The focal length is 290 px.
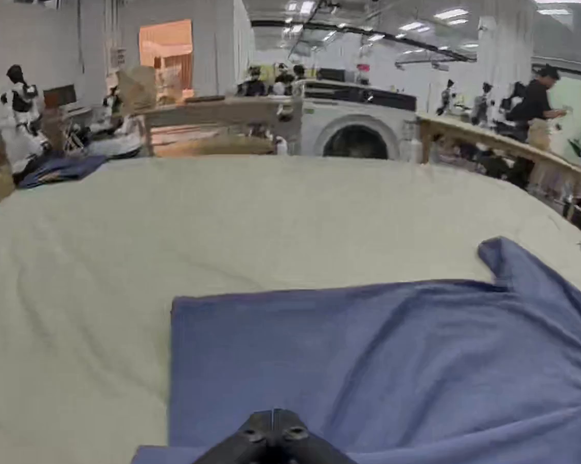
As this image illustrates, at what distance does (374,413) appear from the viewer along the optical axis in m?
0.199

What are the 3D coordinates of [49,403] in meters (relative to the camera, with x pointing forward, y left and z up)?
(0.169, 0.215, -0.144)

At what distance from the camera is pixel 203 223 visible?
0.489 m

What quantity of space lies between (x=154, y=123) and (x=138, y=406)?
5.128 ft

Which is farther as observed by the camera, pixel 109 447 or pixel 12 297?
pixel 12 297

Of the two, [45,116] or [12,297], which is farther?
[45,116]

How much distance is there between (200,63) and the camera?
5240mm

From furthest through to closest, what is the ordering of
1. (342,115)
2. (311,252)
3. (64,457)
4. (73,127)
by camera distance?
(73,127)
(342,115)
(311,252)
(64,457)

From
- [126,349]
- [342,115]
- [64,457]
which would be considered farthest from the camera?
[342,115]

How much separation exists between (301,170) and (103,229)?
545mm

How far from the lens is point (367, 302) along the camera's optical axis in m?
0.309

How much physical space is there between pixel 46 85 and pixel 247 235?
570.5 cm

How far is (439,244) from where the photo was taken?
0.485 metres

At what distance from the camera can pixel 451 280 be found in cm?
36.3

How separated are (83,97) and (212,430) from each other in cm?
644.0

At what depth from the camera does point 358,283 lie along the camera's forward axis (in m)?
0.363

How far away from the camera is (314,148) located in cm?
143.7

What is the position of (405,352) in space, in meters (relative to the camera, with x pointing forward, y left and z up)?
(0.253, -0.113, -0.112)

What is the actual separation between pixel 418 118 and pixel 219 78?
5.230 meters

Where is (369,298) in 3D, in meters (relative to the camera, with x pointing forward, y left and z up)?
(0.314, -0.089, -0.072)

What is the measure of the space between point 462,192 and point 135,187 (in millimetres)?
901

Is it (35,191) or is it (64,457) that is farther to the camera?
(35,191)

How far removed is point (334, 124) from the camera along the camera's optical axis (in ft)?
4.527
